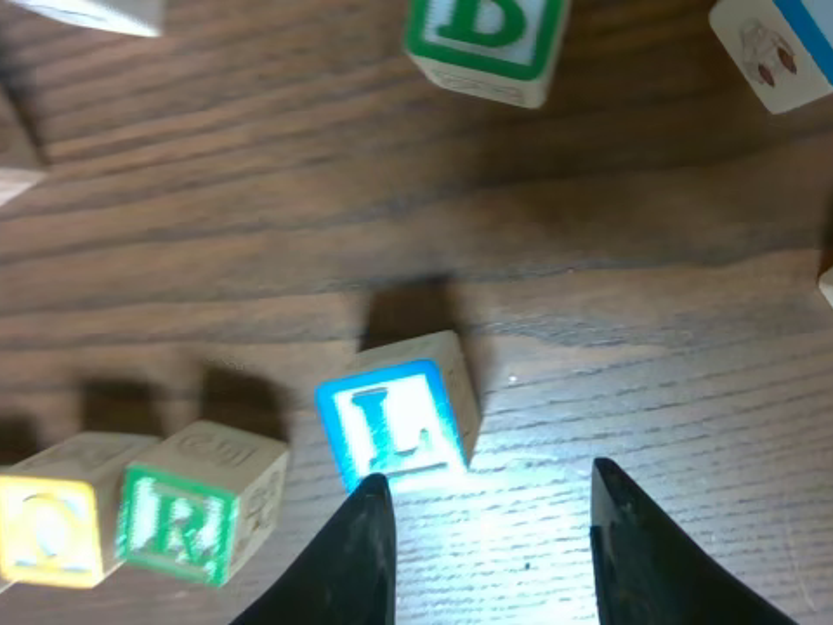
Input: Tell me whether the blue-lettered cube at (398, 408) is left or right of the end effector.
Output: left
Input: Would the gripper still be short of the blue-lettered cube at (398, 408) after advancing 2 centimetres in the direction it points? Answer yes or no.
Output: yes
